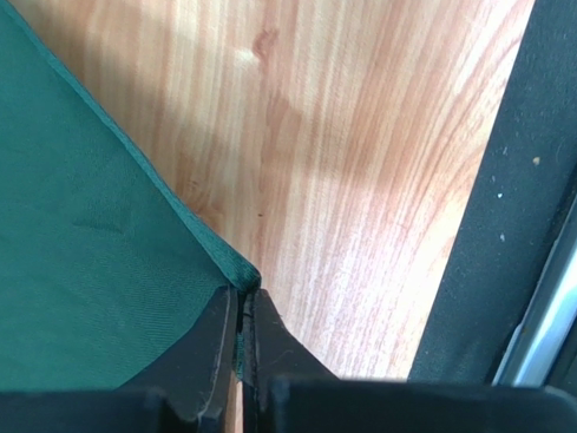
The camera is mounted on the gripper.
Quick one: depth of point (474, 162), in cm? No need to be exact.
19

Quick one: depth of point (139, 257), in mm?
222

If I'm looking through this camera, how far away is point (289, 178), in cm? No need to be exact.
20

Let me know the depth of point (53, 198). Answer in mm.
223

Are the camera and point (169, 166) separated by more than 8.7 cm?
Yes

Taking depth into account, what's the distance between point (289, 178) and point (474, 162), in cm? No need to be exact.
7

